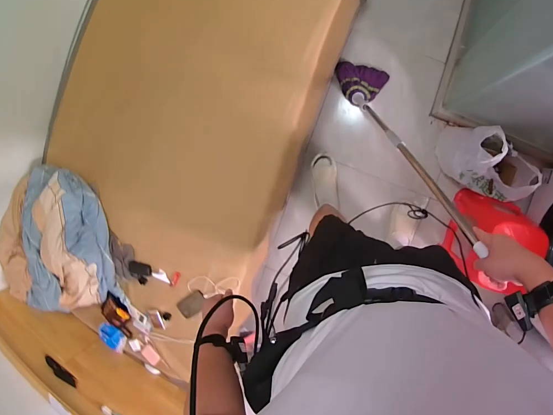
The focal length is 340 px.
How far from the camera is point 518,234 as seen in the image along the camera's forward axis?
0.871 metres

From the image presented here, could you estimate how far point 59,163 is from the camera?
1324 millimetres

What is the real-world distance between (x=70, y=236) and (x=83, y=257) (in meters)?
0.098

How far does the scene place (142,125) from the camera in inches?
45.04

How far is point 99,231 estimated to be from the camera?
4.103 feet

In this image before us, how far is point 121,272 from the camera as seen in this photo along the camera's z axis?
1279mm

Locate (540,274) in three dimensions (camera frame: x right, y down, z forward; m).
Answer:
(0.397, 0.118, 0.402)

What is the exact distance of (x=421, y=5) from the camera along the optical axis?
1154 millimetres

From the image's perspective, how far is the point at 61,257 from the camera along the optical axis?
1.139 metres

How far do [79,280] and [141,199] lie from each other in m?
0.438

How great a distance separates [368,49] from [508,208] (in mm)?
893

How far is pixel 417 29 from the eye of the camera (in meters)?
1.191

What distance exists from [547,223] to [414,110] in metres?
0.722

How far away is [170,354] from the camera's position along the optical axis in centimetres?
130.2

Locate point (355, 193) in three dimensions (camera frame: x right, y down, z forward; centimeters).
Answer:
(33.3, -5.6, 142.2)

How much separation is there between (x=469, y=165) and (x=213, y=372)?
3.417 feet

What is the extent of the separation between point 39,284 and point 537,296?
1.627 metres

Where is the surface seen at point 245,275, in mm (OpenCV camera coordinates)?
(-113, 238, 1180)
